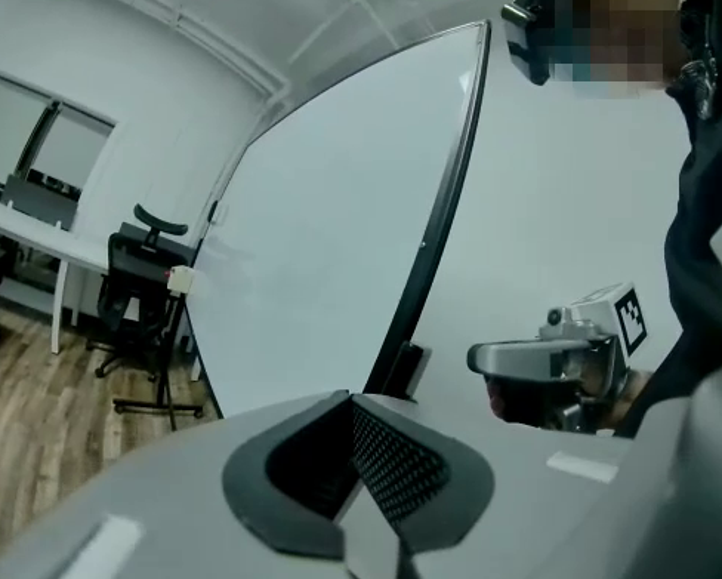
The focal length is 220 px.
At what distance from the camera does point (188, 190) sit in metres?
1.809

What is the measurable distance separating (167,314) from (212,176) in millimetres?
1518

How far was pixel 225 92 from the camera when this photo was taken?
1.696 m

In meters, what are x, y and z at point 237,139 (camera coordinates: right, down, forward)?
(-1.379, -1.699, 2.016)

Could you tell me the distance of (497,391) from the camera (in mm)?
201

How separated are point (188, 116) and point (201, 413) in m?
2.785

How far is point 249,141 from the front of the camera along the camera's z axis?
6.929 feet

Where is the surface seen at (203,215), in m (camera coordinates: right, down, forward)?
(-1.687, -0.797, 2.005)

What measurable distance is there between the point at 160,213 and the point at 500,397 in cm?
272.0

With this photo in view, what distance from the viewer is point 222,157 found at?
77.35 inches

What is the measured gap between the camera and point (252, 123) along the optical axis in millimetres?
2063

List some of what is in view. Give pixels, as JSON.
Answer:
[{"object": "whiteboard", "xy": [332, 250]}]

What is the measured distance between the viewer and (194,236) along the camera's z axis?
199.2 centimetres

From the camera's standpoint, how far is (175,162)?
1616 mm

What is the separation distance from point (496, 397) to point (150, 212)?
8.959ft
